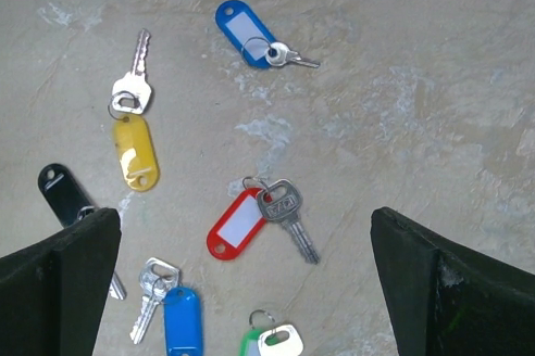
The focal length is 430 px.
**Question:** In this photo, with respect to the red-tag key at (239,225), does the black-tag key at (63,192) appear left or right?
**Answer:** left

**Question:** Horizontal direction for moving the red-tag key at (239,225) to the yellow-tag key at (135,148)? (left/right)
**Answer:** left

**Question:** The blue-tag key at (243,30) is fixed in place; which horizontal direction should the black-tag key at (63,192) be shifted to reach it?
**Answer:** right

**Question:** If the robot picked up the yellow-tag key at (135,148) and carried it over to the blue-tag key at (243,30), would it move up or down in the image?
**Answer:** up

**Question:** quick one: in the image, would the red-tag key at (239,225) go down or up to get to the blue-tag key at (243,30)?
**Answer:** up

